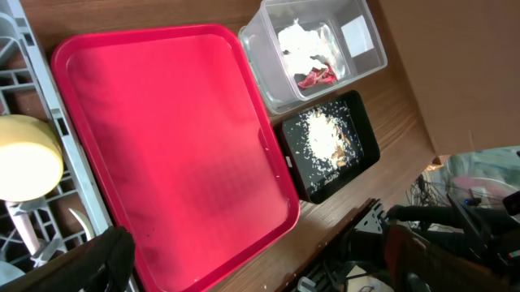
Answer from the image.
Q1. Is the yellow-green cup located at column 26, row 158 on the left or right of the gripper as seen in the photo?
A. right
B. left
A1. B

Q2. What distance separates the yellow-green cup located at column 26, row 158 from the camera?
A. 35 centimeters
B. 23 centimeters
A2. B

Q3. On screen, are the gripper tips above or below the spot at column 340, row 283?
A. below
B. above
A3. B

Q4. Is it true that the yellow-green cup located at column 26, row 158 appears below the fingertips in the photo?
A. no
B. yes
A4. A

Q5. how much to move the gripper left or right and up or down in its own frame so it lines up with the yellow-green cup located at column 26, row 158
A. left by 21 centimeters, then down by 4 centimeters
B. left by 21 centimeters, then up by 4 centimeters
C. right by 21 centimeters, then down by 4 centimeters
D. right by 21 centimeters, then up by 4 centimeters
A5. A

